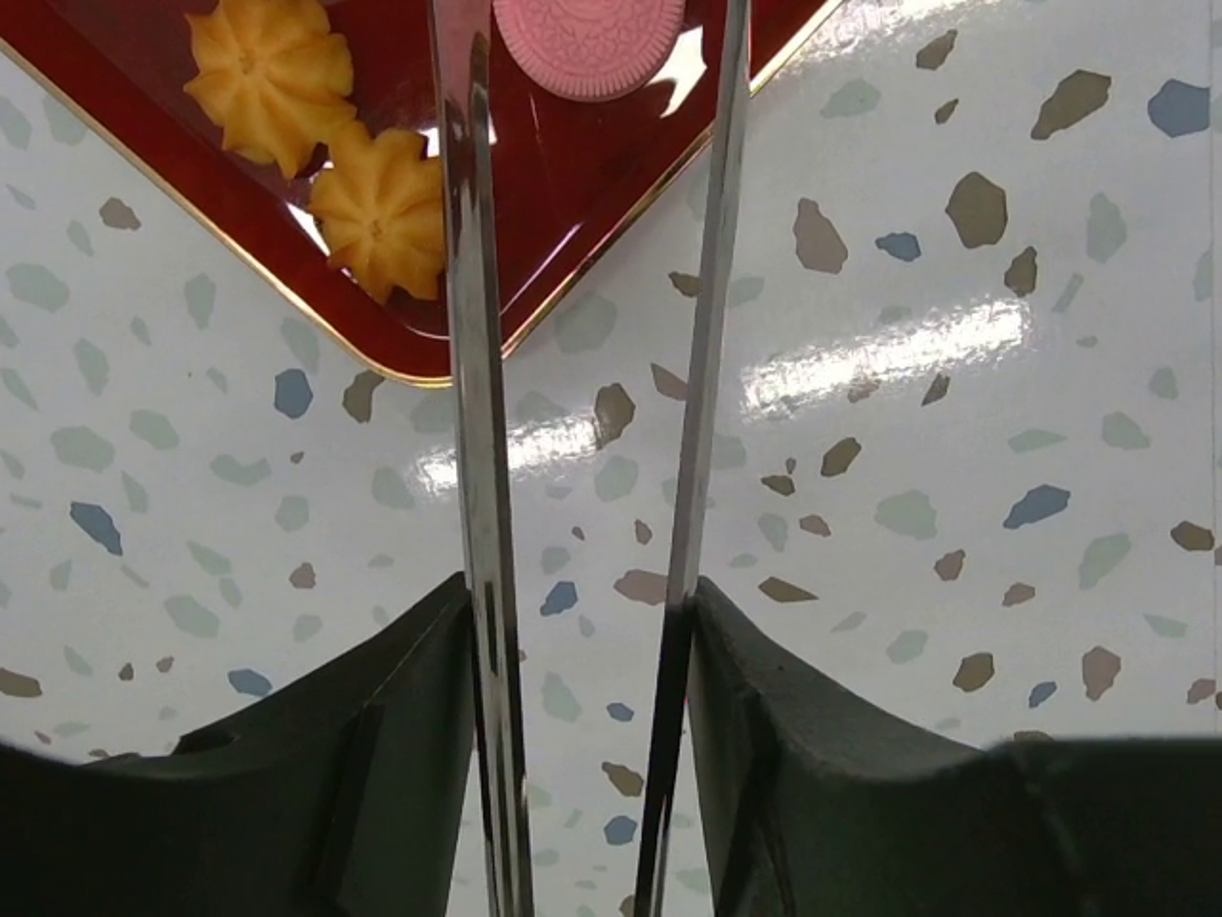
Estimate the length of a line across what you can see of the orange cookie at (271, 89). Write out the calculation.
Actual size ≈ 4.1 cm
Endpoints: (186, 89), (352, 89)
Size in the image = 352 - 186 = 166 px
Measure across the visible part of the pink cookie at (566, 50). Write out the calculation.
Actual size ≈ 3.7 cm
Endpoints: (510, 50), (669, 50)
Size in the image = 669 - 510 = 159 px
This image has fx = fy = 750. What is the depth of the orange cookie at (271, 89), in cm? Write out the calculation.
Depth = focal length * actual size / size in the image = 750 * 4.1 / 166 = 18.5 cm
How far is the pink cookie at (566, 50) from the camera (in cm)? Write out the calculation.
Depth = focal length * actual size / size in the image = 750 * 3.7 / 159 = 17.5 cm
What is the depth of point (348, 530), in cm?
23.8
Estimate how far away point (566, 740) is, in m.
0.27
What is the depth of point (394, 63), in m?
0.18
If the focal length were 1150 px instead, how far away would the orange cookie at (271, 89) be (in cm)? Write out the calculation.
Depth = focal length * actual size / size in the image = 1150 * 4.1 / 166 = 28.4 cm
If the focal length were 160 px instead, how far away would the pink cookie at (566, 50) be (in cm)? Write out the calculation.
Depth = focal length * actual size / size in the image = 160 * 3.7 / 159 = 3.7 cm
